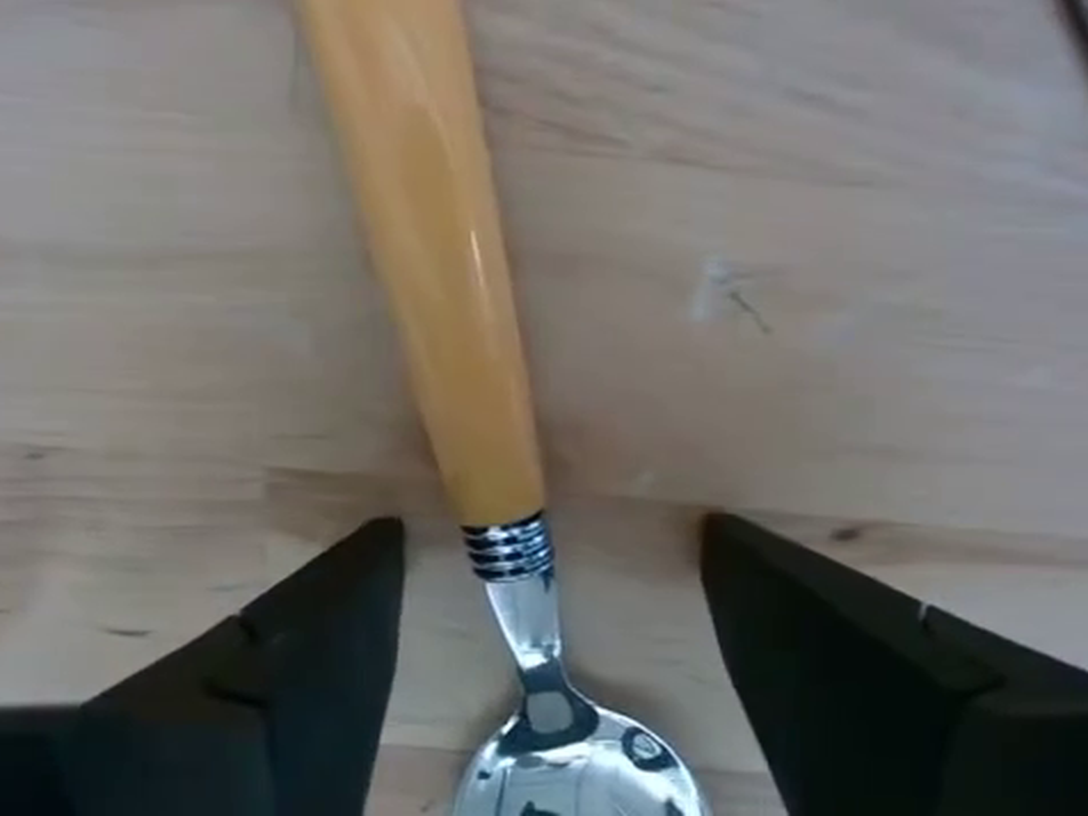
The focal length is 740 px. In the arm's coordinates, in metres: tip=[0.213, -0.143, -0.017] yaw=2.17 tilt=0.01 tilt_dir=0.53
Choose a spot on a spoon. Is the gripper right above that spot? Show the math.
Spoon: at (435, 337)
Spot straight below the gripper: (545, 541)
Error right in the image: about -0.015 m
Error up in the image: about 0.035 m
Image right, in the arm's axes = (cos(yaw), sin(yaw)) = (cos(2.17), sin(2.17)) = (-0.564, 0.826)
Image up, in the arm's axes = (-sin(yaw), cos(yaw)) = (-0.826, -0.564)
Move = error right * image right + error up * image up = -0.015 * (-0.564, 0.826) + 0.035 * (-0.826, -0.564) = (-0.020, -0.032) m
Target = tip + move = (0.213, -0.143) + (-0.020, -0.032) = (0.193, -0.175) m
Distance to move = sqrt((-0.020)^2 + (-0.032)^2) = 0.038 m
Lined up (within 0.02 m)? 0.038 >= 0.02, so no
